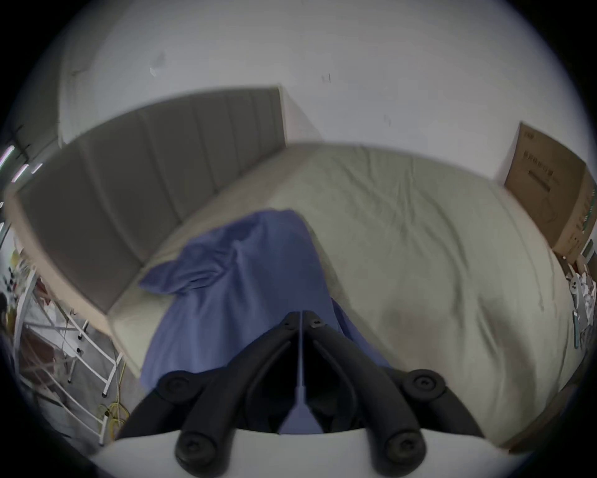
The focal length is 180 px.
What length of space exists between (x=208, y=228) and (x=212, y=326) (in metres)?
0.250

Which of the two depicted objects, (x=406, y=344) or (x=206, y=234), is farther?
(x=206, y=234)

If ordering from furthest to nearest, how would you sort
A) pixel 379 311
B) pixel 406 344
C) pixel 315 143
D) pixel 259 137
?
pixel 315 143 > pixel 259 137 > pixel 379 311 > pixel 406 344

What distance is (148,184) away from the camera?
288 millimetres

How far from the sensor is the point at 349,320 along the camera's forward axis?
0.216m

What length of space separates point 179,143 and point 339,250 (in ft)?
1.488

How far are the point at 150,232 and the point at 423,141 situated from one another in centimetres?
122.1

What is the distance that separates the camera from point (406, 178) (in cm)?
50.1

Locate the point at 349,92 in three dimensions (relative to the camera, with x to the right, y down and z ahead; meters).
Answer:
(0.262, -0.769, 0.690)

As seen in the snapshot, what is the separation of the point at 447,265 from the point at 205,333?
16.47 inches

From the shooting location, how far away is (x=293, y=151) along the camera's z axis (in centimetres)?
77.2

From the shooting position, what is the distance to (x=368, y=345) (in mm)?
186

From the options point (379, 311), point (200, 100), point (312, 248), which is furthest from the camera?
point (200, 100)

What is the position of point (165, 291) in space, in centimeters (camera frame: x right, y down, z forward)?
(-23.1, 9.0, 24.2)

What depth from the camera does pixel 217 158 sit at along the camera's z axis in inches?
18.78

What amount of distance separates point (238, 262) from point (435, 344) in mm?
328

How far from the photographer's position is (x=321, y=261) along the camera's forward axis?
11.57 inches

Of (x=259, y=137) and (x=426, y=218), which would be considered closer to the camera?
(x=426, y=218)

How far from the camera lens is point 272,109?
2.262ft

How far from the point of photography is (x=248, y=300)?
0.240 meters

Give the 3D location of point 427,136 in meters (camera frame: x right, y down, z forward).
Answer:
(0.701, -0.563, 0.689)

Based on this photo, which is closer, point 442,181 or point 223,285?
point 223,285

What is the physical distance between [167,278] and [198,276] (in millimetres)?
66
